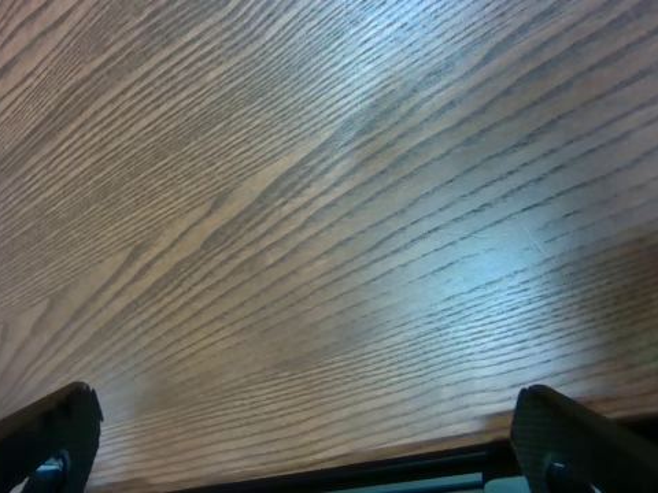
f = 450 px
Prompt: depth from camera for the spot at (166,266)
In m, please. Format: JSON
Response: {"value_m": 0.275}

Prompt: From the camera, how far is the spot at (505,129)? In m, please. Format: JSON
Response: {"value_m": 0.190}

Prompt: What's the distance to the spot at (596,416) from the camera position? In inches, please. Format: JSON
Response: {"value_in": 3.0}

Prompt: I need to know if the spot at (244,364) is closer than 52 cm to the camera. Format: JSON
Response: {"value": true}

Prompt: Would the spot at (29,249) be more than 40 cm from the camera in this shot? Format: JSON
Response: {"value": false}

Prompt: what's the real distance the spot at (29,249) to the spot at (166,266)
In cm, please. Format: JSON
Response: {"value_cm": 11.5}

